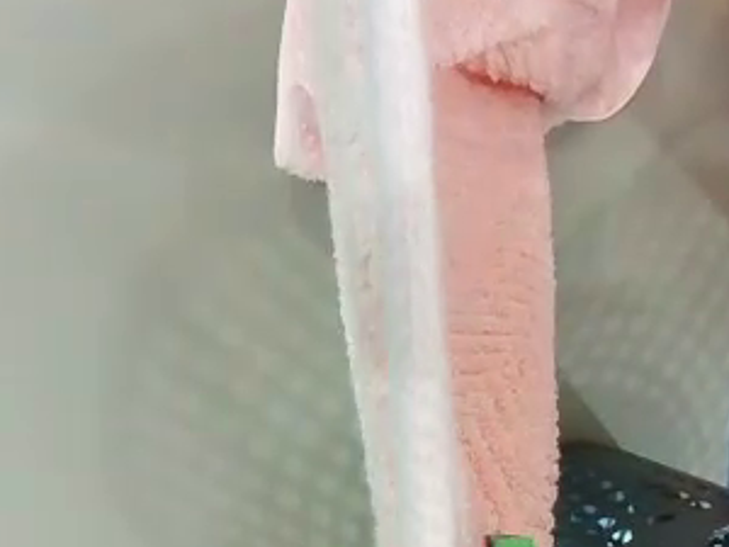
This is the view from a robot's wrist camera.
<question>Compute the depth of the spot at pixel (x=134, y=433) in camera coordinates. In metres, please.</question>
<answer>0.497</answer>
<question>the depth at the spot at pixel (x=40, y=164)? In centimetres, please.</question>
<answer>46.3</answer>
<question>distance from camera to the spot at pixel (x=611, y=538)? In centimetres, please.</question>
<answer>39.8</answer>
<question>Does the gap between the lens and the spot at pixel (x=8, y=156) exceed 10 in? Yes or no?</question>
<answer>Yes</answer>
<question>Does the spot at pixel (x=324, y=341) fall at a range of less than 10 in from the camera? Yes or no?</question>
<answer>No</answer>
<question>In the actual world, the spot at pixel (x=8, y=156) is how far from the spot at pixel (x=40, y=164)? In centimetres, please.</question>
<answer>1.9</answer>
